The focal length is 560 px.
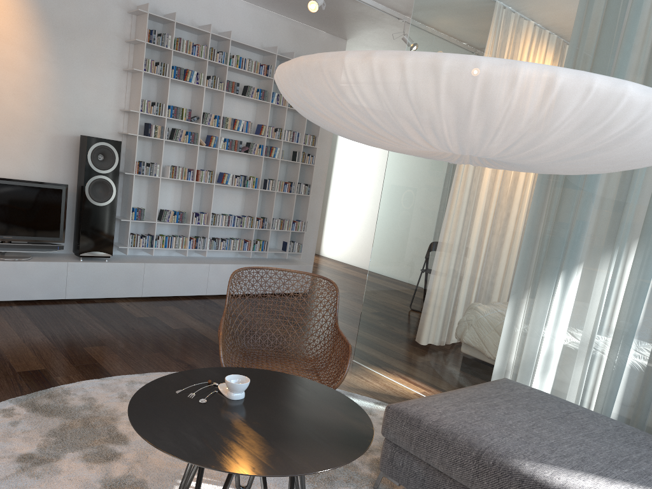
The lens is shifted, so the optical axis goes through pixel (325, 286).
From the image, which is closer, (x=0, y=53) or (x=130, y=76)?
(x=0, y=53)

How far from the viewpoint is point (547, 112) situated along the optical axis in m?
1.41

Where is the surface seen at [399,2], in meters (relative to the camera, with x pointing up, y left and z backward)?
(2.35, -0.61, -4.66)

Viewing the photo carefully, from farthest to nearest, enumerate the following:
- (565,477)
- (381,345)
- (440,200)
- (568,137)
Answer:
(381,345)
(440,200)
(565,477)
(568,137)

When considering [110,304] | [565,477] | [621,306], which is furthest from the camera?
[110,304]

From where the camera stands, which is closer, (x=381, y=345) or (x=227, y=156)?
(x=381, y=345)

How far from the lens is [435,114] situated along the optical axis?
1.51 meters

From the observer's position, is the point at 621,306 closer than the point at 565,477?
No

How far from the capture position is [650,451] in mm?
2255

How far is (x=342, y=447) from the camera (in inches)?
71.3

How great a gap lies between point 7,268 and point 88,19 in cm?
207

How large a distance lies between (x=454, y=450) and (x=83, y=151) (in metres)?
3.72

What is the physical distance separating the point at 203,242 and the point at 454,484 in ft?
12.6

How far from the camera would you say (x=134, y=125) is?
188 inches

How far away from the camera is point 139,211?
194 inches

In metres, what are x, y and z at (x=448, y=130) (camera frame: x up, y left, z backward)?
(0.44, -0.34, -1.58)

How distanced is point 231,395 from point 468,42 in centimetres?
262

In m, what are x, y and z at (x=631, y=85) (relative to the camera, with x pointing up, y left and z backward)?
(0.49, -0.74, -1.37)

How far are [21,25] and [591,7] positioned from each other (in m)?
3.90

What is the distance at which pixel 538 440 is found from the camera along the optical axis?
2.18m

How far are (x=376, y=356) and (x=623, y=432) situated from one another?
1.86 m

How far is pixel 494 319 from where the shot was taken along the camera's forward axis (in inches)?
130

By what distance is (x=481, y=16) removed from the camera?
3347mm
